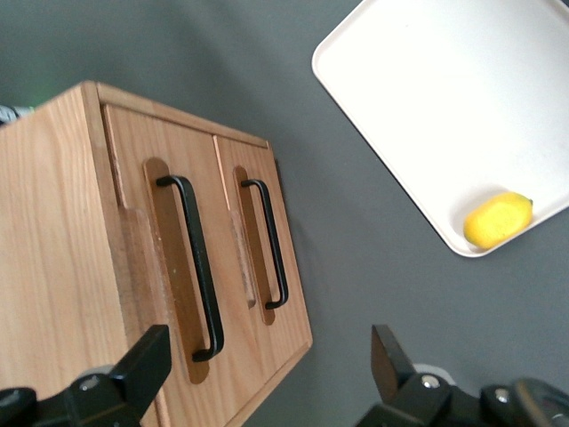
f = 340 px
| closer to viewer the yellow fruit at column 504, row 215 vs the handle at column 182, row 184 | handle |
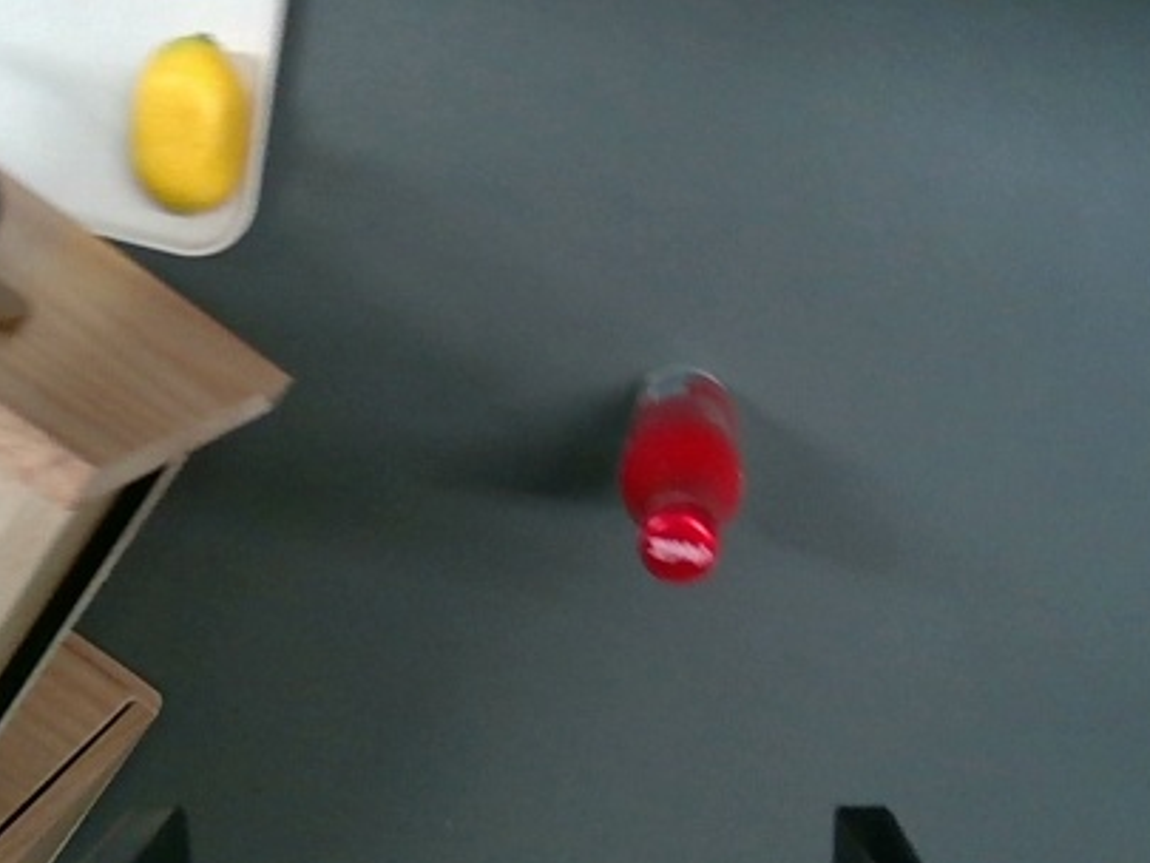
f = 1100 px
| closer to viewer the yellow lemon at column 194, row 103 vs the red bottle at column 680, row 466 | red bottle |
